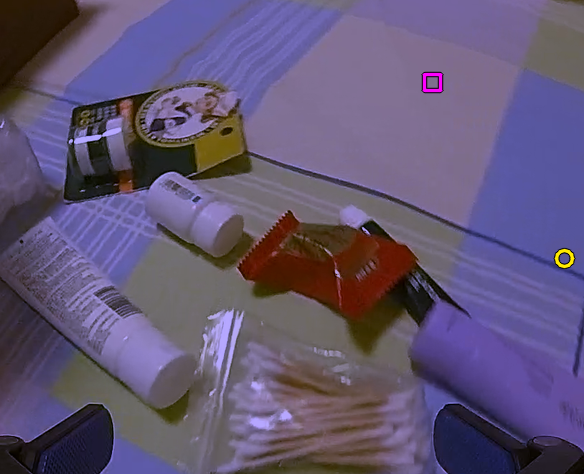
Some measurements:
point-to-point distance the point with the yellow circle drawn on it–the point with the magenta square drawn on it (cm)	14.6
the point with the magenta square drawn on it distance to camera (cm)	33.4
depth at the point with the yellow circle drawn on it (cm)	25.3
